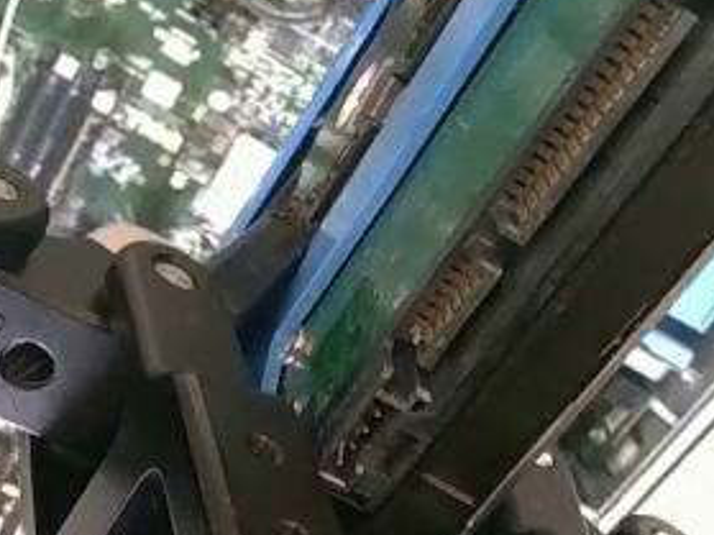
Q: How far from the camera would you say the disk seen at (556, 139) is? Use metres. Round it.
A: 0.10
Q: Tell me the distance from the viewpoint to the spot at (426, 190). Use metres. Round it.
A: 0.13
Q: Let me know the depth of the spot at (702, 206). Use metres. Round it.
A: 0.10
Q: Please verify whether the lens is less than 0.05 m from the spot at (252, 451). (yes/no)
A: no
